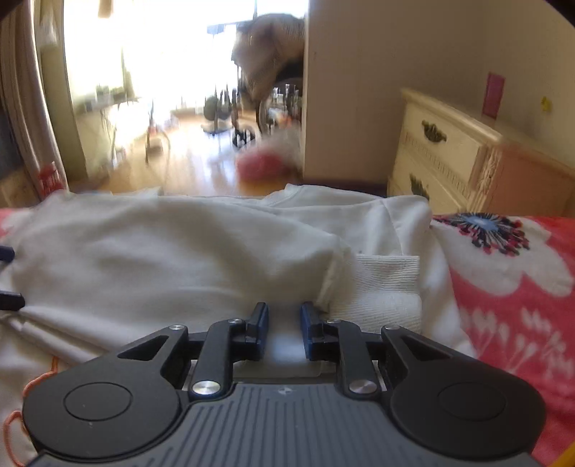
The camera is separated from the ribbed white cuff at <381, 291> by 0.156 meters.
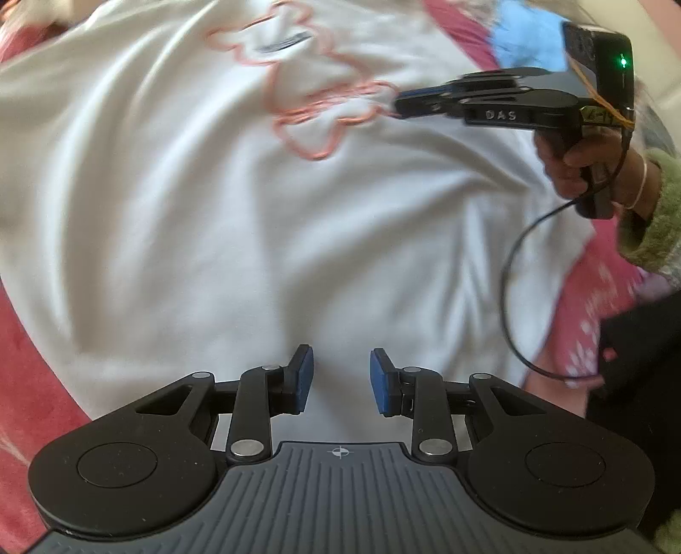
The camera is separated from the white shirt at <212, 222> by 0.161 meters.
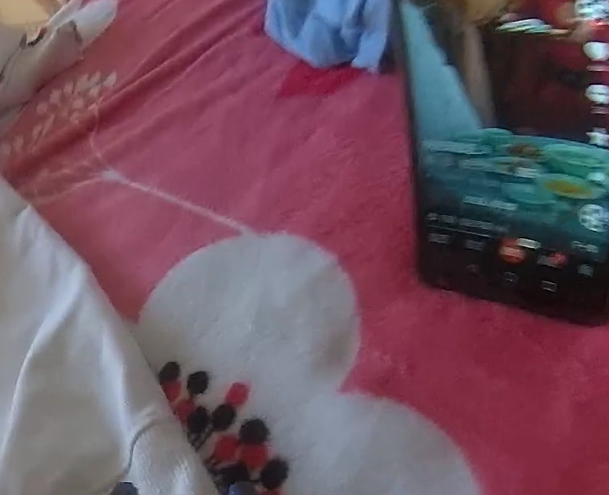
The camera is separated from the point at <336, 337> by 0.203 meters.
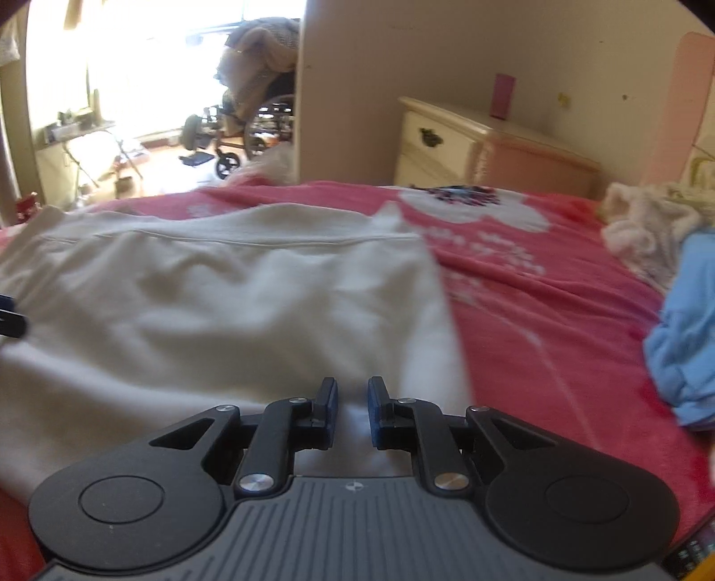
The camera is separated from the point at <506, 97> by 0.869 meters.
